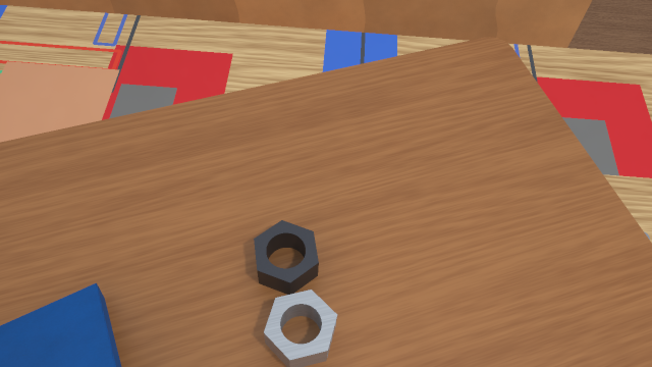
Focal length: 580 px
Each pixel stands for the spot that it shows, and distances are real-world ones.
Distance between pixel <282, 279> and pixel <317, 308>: 0.023 meters
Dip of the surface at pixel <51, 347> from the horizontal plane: 31 degrees
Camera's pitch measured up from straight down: 33 degrees
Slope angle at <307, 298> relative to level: 1 degree
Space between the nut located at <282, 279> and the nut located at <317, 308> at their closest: 0.006 meters
